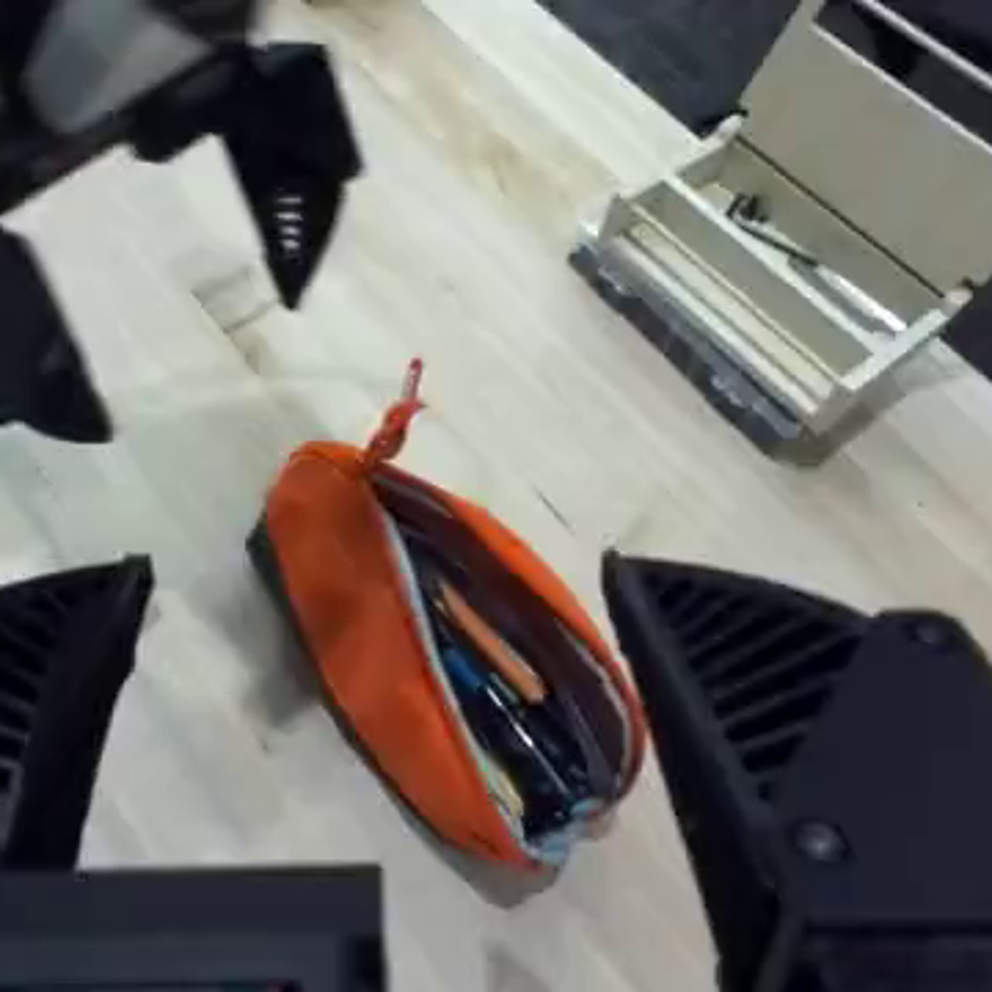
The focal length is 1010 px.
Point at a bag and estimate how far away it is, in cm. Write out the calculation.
Pixel: (480, 698)
Edge pixels: (312, 444), (577, 837)
Size in pixels = sqrt((577 - 312)^2 + (837 - 444)^2) = 474 px
True size ≈ 21.7 cm
Depth = focal length * true size / size in pixels = 1010 * 21.7 / 474 = 46.2 cm
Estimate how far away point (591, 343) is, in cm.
64.8
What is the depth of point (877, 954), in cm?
9.8
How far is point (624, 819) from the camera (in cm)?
49.2
